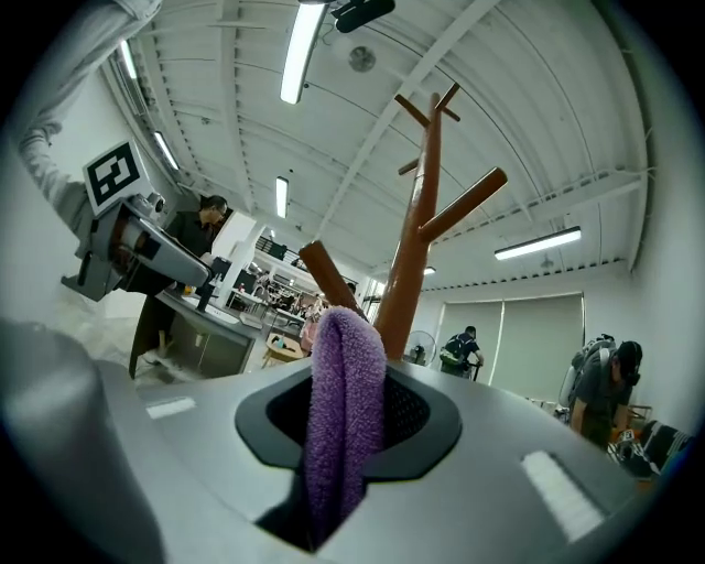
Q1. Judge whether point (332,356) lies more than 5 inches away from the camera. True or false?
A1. False.

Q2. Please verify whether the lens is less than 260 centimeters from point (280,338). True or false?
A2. True.

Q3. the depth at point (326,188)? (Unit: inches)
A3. About 96.5 inches.

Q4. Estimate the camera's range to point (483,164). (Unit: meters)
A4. About 1.239 meters.

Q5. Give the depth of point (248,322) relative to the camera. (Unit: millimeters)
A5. About 1101 millimeters.

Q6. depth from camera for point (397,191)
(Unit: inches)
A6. About 80.7 inches.

